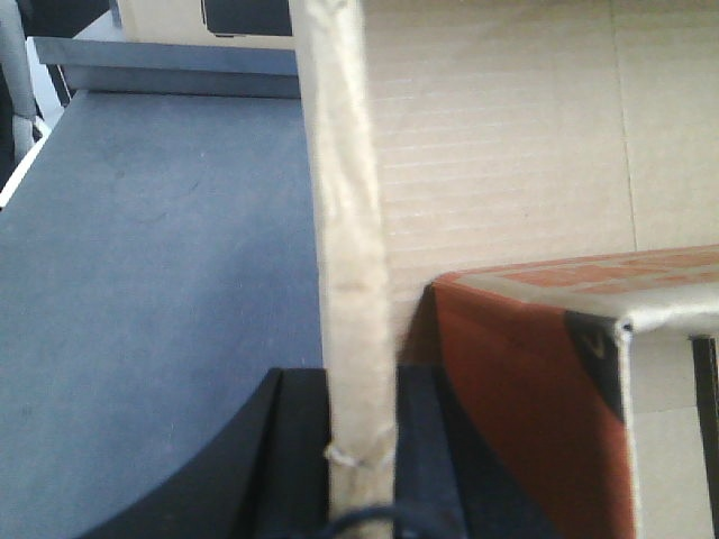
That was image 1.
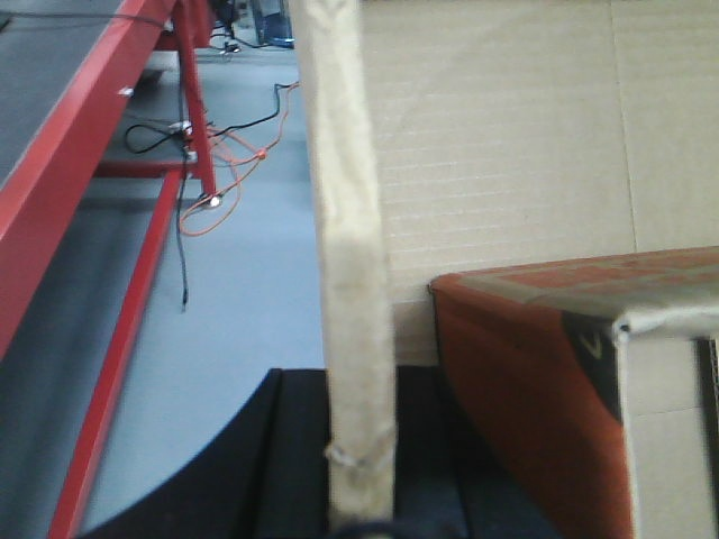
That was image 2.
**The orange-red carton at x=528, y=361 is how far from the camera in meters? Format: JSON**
{"answer_m": 0.137}

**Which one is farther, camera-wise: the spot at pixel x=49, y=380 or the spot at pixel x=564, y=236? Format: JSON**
{"answer": "spot at pixel x=49, y=380"}

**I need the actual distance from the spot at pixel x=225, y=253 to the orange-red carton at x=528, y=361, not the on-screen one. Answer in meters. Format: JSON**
{"answer_m": 1.349}

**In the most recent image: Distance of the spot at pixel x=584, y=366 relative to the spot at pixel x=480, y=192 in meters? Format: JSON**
{"answer_m": 0.137}

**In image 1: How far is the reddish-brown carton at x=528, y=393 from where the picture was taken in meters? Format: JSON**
{"answer_m": 0.128}

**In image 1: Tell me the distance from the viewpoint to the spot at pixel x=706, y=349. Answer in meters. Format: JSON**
{"answer_m": 0.246}

